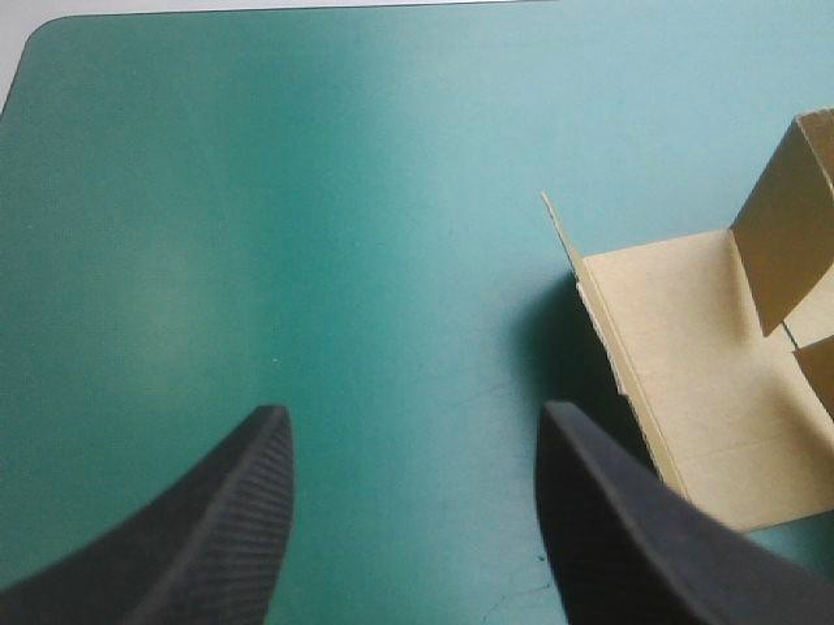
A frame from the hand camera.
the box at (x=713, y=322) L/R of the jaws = right
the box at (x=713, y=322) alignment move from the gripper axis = right: 18.1 cm / down: 8.9 cm
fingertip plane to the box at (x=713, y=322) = 25.1 cm
